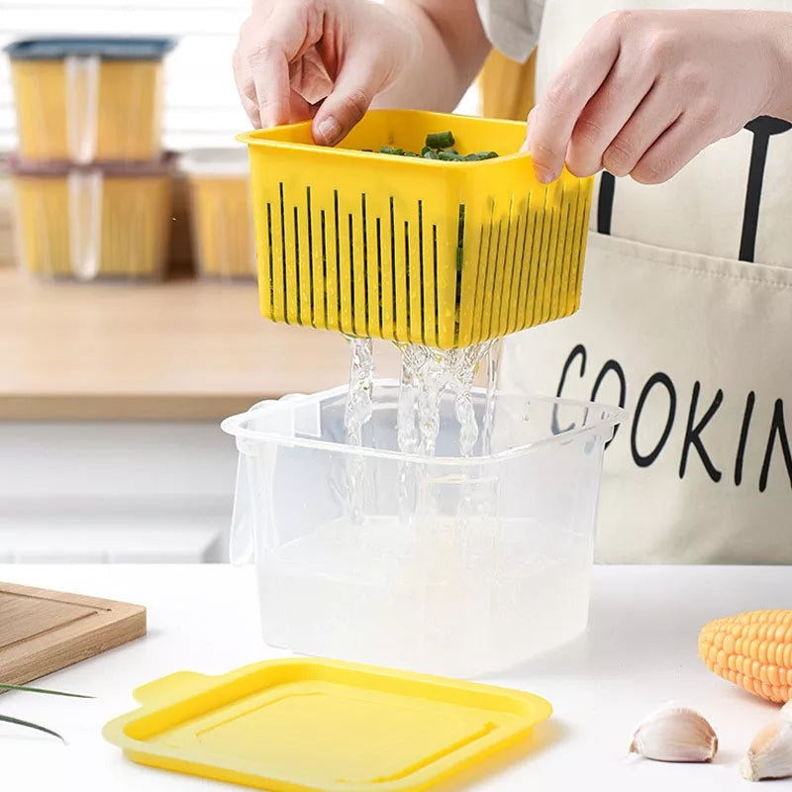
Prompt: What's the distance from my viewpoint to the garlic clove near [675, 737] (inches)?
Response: 33.3

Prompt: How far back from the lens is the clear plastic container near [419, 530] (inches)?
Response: 36.1

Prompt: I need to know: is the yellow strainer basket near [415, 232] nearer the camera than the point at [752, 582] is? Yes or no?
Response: Yes

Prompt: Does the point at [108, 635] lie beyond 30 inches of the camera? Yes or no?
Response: Yes

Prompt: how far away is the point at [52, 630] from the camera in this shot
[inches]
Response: 37.4

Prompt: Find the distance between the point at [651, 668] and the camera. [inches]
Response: 37.1

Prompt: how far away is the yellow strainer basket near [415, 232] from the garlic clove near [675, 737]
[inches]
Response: 8.6

